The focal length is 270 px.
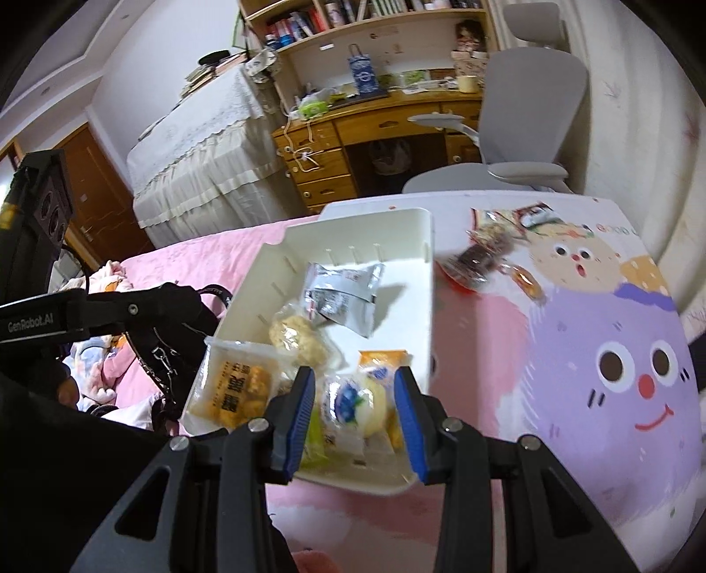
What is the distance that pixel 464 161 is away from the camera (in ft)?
3.446

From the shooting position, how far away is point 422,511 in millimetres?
192

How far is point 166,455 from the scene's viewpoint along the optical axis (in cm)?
5.6

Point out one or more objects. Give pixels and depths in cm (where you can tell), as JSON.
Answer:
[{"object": "blueberry bun pack", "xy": [351, 403], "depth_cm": 22.6}, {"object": "silver pack", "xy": [344, 295], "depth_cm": 32.6}, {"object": "table", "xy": [618, 375]}, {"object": "orange fried-ball pack", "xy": [236, 388], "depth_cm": 24.4}, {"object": "white plastic bin", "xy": [424, 273]}]

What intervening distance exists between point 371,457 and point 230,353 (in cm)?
18.2

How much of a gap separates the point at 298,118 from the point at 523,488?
1.533 metres

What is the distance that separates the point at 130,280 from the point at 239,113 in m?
1.082

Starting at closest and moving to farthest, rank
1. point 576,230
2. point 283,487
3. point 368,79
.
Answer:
1. point 283,487
2. point 576,230
3. point 368,79

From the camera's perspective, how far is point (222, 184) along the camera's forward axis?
4.347ft

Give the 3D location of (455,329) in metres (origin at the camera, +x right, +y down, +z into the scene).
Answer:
(0.119, 0.031, 0.302)

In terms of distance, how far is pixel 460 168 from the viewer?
0.892 meters

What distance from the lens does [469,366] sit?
0.884ft

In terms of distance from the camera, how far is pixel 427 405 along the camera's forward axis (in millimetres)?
92

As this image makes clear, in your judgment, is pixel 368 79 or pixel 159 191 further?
pixel 159 191

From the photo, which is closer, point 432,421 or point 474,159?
point 432,421

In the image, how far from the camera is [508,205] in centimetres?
41.3

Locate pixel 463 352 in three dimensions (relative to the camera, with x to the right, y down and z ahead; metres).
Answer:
(0.122, 0.055, 0.282)

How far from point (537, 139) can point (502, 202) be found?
1.295 ft
